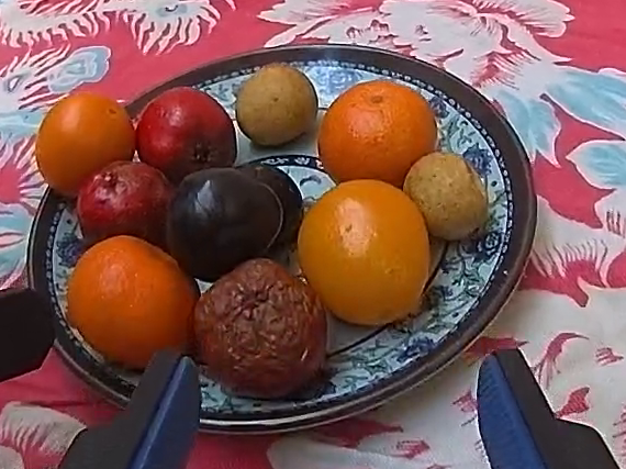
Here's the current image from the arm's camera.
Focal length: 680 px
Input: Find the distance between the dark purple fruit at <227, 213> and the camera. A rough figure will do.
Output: Approx. 16 centimetres.
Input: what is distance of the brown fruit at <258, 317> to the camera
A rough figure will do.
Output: Approx. 14 centimetres.
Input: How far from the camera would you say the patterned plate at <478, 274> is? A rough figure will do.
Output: Approx. 17 centimetres.
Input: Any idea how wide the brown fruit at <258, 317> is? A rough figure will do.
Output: Approx. 3 centimetres.
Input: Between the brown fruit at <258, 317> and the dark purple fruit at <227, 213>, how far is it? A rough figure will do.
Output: Approx. 3 centimetres.
